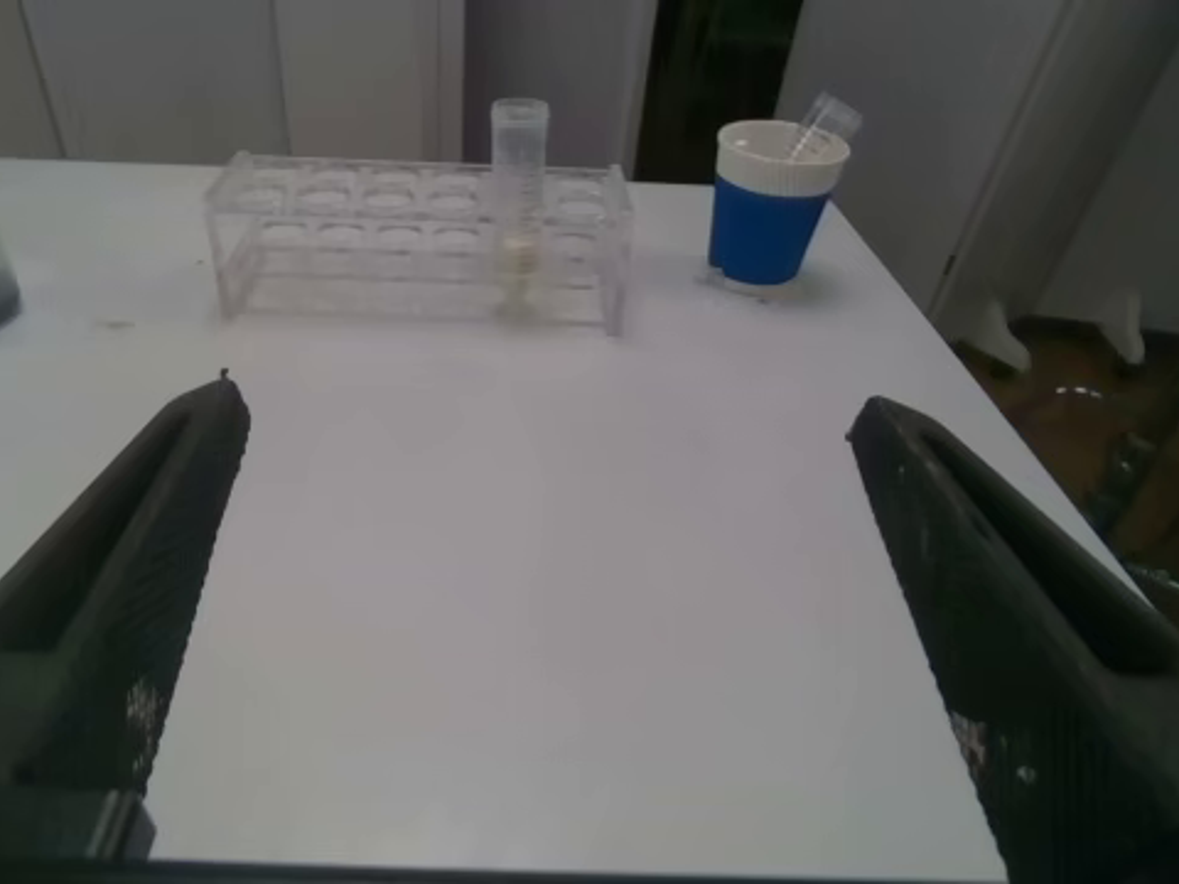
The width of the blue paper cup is 0.064 m.
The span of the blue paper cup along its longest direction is 0.103 m.
